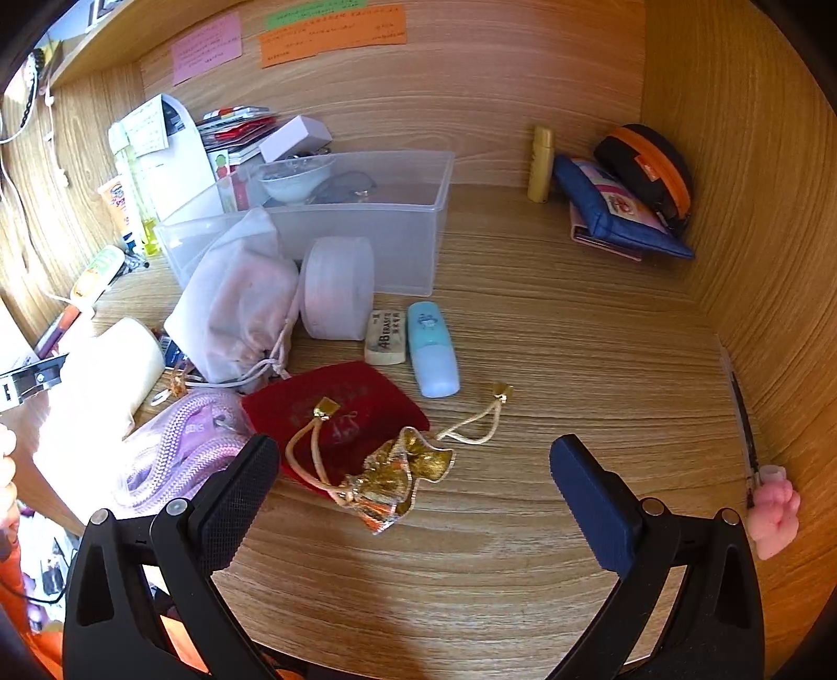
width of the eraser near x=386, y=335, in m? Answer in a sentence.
A grasp on the eraser near x=386, y=335 requires a jaw opening of about 0.024 m.

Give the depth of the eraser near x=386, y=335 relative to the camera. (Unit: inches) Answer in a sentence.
Looking through the camera, the eraser near x=386, y=335 is about 7.8 in away.

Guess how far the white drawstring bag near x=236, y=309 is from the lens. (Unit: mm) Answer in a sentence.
The white drawstring bag near x=236, y=309 appears at a camera distance of 155 mm.

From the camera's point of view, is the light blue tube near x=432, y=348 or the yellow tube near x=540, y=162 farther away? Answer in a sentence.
Of the yellow tube near x=540, y=162 and the light blue tube near x=432, y=348, the camera is farther from the yellow tube.

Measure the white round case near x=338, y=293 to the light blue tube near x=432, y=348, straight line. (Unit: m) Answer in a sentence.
From the white round case near x=338, y=293 to the light blue tube near x=432, y=348 it is 0.060 m.

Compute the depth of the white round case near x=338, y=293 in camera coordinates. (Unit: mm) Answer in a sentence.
In camera coordinates, the white round case near x=338, y=293 has a depth of 165 mm.

